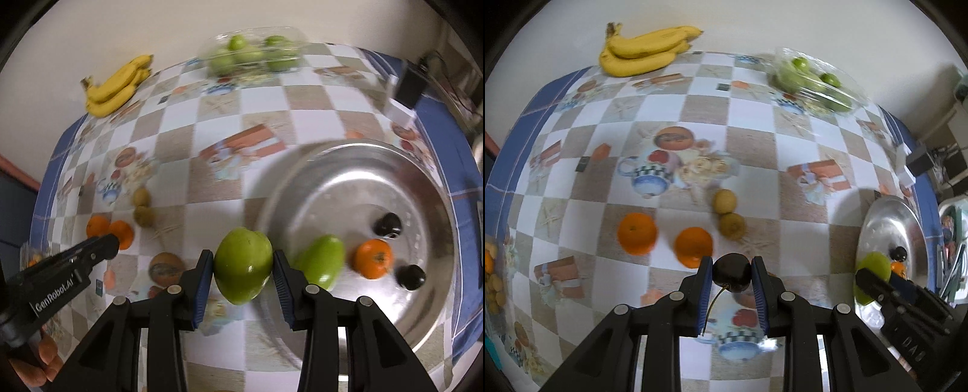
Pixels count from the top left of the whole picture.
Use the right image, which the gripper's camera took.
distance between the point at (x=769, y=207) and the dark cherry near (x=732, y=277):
107 mm
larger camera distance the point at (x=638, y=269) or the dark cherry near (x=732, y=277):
The point at (x=638, y=269)
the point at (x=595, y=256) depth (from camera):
162 mm
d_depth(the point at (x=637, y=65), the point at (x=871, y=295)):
128 mm
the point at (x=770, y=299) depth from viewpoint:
80 mm
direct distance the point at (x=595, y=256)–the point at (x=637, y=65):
336 mm
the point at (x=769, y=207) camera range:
204 mm
